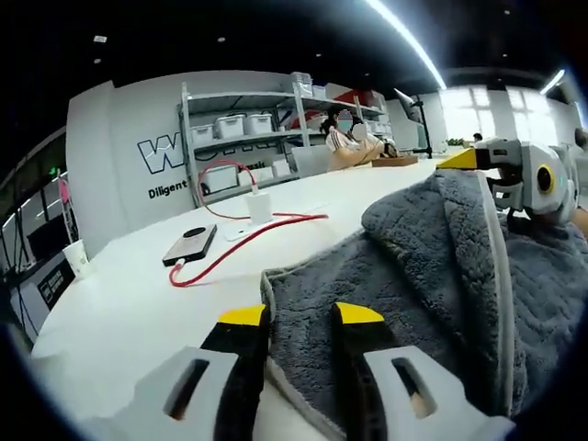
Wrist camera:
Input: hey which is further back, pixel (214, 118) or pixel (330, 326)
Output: pixel (214, 118)
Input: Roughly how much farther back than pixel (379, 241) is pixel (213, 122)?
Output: 2.03 m
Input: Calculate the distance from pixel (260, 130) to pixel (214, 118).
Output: 0.78 m
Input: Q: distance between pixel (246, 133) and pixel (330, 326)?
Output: 2.34 m
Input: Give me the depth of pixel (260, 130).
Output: 2.06 m
